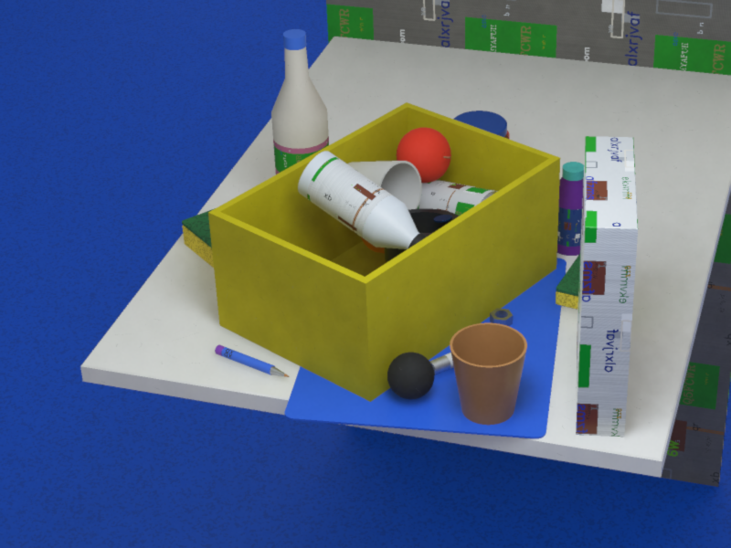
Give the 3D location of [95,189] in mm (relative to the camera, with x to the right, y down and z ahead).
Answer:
(-698, -218, 4185)

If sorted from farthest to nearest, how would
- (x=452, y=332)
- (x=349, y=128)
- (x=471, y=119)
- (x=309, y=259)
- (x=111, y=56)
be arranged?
(x=111, y=56) → (x=349, y=128) → (x=471, y=119) → (x=452, y=332) → (x=309, y=259)

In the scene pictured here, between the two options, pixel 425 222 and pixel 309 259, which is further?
pixel 425 222

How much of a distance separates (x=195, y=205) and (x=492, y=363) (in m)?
2.26

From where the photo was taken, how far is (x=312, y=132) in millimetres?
2176

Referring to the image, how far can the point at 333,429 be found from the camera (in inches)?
130.28

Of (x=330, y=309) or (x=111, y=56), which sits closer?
(x=330, y=309)

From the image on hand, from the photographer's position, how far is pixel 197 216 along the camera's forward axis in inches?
88.97

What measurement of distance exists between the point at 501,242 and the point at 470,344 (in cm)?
18.7

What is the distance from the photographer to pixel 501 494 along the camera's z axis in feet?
10.24

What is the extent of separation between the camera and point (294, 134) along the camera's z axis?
85.57 inches

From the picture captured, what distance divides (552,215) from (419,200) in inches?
6.90

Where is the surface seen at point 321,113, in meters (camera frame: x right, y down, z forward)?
(-0.060, -0.216, 2.178)

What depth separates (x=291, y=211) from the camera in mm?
2113

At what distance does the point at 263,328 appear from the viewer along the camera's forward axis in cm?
203.2

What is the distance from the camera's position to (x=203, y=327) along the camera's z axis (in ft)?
6.88

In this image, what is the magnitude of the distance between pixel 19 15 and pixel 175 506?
2498 mm
